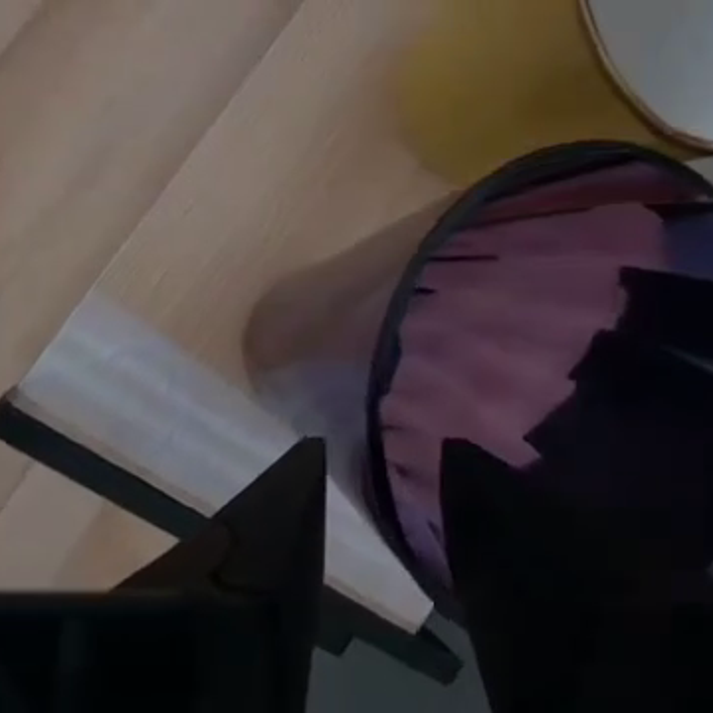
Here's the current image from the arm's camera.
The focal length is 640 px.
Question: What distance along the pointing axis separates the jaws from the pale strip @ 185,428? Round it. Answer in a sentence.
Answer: The forward distance from the fingertips along the gripper's pointing direction to the pale strip @ 185,428 is 13 centimeters.

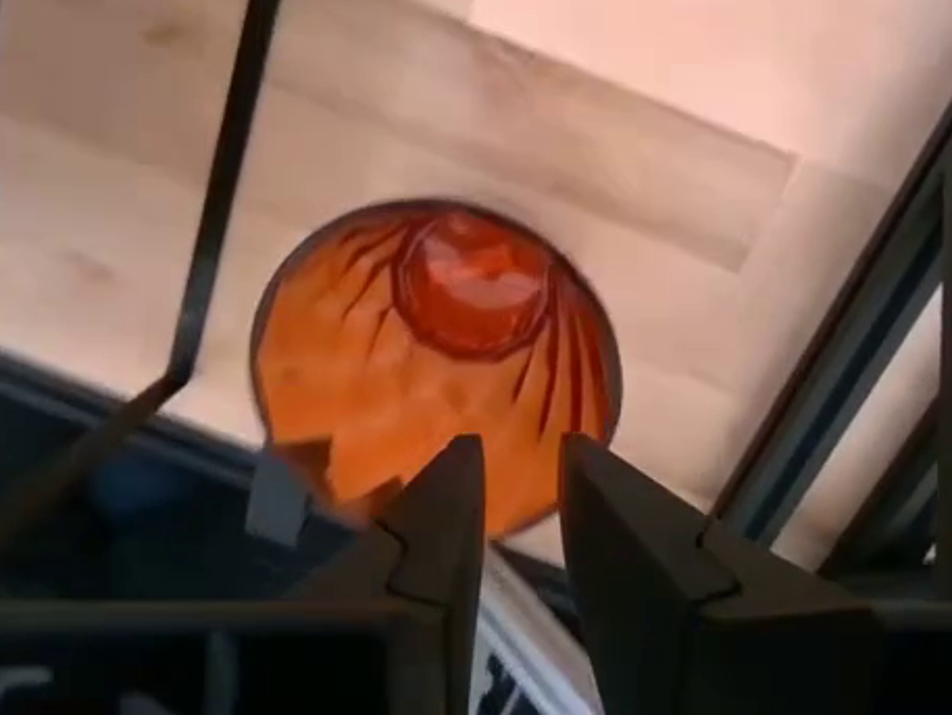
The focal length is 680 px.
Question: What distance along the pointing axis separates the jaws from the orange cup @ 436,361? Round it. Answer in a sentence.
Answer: The forward distance from the fingertips along the gripper's pointing direction to the orange cup @ 436,361 is 14 centimeters.

